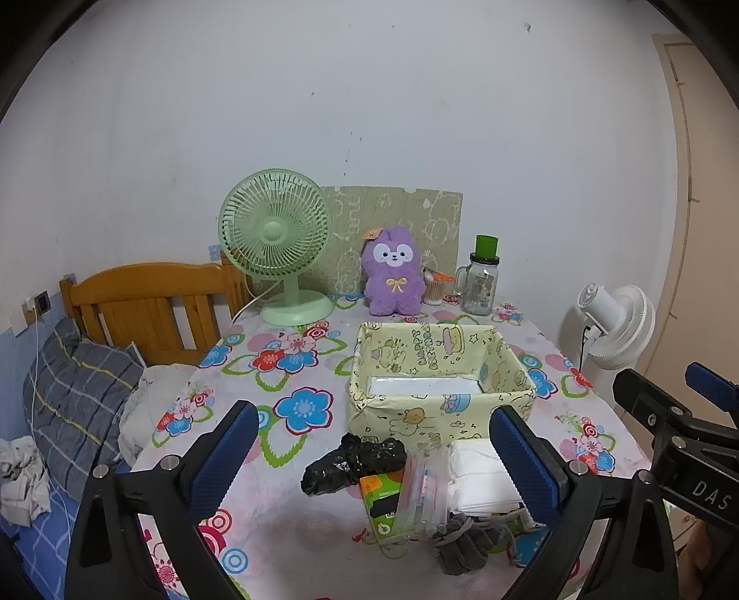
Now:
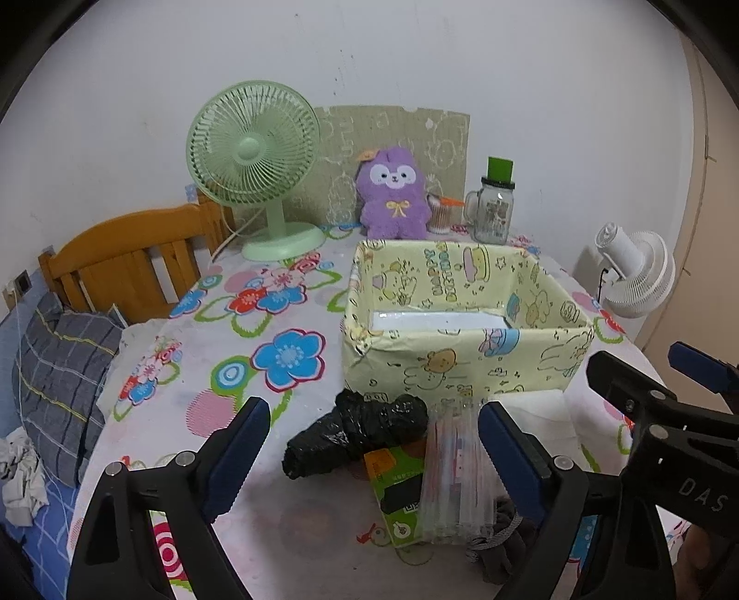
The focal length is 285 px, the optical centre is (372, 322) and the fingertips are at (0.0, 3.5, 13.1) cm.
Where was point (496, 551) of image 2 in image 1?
[451, 547]
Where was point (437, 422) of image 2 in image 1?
[412, 458]
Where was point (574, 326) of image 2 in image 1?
[521, 389]
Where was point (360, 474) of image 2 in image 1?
[357, 494]
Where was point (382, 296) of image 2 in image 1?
[378, 365]
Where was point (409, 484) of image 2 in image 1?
[391, 499]
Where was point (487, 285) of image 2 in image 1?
[463, 356]
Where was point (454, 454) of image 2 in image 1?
[422, 478]
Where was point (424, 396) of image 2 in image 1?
[403, 439]
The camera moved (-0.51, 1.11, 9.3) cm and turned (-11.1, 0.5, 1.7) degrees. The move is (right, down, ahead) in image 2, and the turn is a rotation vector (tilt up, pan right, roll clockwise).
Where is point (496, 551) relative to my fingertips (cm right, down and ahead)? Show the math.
Same point in image 1: (451, 547)
Lens distortion: noticeable, but triangulation still works here
With the camera's turn undone = (451, 547) rotated by (11.1, -0.5, -1.7) degrees = (444, 466)
Shift in y = 466 - 551 = -85 px
Pixels from centre = 466 - 322 = 144 px
Depth = (focal length * move down - pixels from centre * move ahead) / shift = (285 * 1.11 - 144 * 9.3) / (-85) = (316.35 - 1339.2) / (-85) = -1022.85 / (-85) = 12.0 cm
Right of the camera ≈ 7.7 cm
Down from the camera ≈ 14.2 cm
From the fingertips = (right, down, depth) - fingertips = (7.7, 14.2, 12.0) - (0.0, 3.5, 13.1) = (7.7, 10.7, -1.1) cm
Is that point where the fingertips would close? no
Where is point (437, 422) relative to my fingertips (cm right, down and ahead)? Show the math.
Same point in image 1: (412, 458)
Lens distortion: too large to triangulate
Depth by eye ≈ 18.7 cm
Right of the camera ≈ 4.6 cm
Down from the camera ≈ 7.0 cm
From the fingertips = (right, down, depth) - fingertips = (4.6, 7.0, 18.7) - (0.0, 3.5, 13.1) = (4.6, 3.5, 5.6) cm
Is that point where the fingertips would close? no
